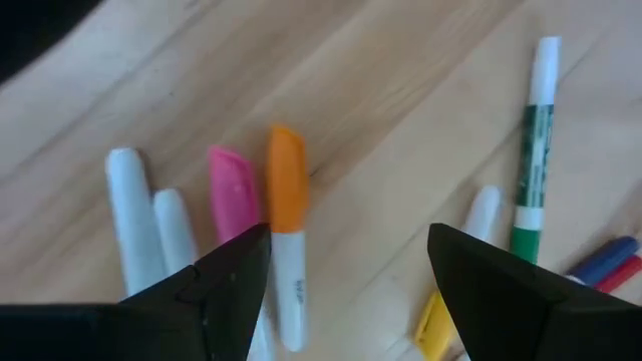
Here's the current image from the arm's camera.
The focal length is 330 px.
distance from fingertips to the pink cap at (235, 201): 4 cm
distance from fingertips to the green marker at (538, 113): 11 cm
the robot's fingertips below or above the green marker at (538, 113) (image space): below
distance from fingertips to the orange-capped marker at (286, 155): 4 cm
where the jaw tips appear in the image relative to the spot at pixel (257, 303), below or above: above
